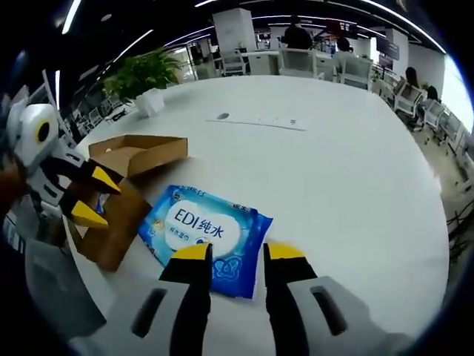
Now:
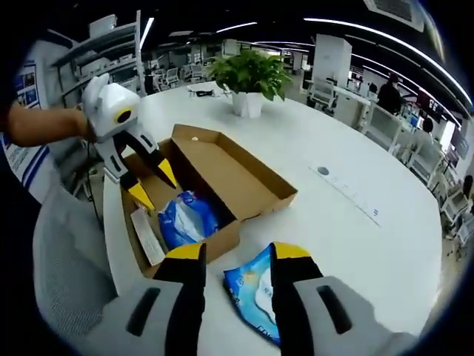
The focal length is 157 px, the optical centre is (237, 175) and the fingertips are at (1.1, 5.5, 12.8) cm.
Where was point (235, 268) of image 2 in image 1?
[143, 221]
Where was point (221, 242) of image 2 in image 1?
[133, 211]
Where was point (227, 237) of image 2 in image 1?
[133, 203]
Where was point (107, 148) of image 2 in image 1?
[38, 180]
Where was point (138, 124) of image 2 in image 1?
[61, 144]
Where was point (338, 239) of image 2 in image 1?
[249, 159]
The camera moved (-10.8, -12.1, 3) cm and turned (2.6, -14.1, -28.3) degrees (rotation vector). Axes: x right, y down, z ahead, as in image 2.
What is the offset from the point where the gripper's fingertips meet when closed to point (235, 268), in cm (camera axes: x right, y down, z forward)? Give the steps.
Match in image 1: (143, 221)
Lens distortion: too large to triangulate
Estimated depth ≈ 20.2 cm
Right of the camera ≈ -0.2 cm
Down from the camera ≈ 13.8 cm
Offset = (right, down, depth) - fingertips = (-0.2, 13.8, 20.2) - (1.1, 5.5, 12.8) = (-1.3, 8.3, 7.4) cm
Between the fingers? no
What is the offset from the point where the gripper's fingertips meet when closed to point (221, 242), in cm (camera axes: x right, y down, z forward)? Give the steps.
Match in image 1: (133, 211)
Lens distortion: too large to triangulate
Estimated depth ≈ 21.6 cm
Right of the camera ≈ -2.3 cm
Down from the camera ≈ 10.0 cm
Offset = (right, down, depth) - fingertips = (-2.3, 10.0, 21.6) - (1.1, 5.5, 12.8) = (-3.4, 4.5, 8.8) cm
Between the fingers? no
